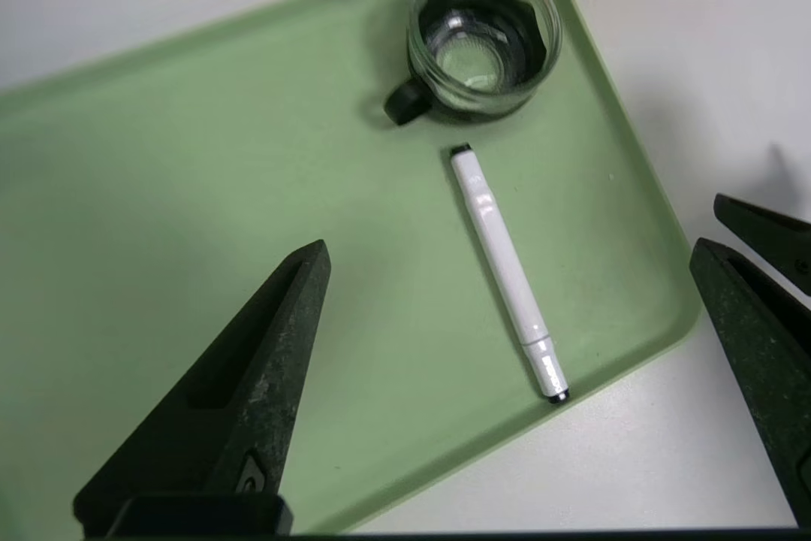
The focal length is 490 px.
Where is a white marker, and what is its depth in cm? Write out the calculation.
Pixel: (506, 271)
Endpoints: (458, 147), (559, 402)
Size in pixels = sqrt((559 - 458)^2 + (402 - 147)^2) = 274 px
Actual size ≈ 15.5 cm
Distance from the camera = focal length * actual size / size in pixels = 490 * 15.5 / 274 = 27.7 cm
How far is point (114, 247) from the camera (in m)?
0.251
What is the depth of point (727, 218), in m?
0.267
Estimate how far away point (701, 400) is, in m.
0.303
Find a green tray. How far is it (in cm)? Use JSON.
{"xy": [146, 188], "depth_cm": 25.5}
